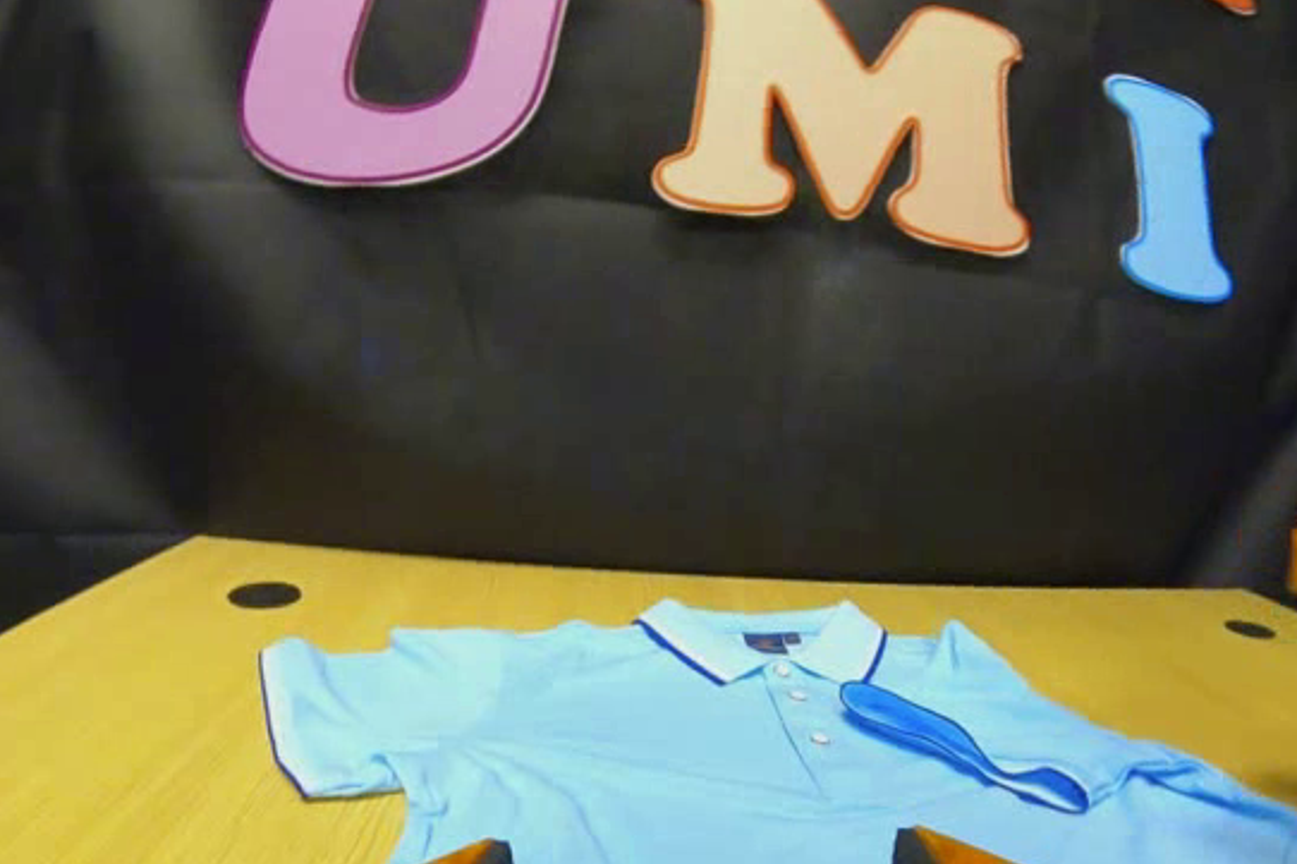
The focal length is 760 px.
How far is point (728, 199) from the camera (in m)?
0.538
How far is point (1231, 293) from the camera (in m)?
0.615
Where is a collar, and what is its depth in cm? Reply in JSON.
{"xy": [838, 649], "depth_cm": 43.7}
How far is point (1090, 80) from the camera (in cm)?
55.2
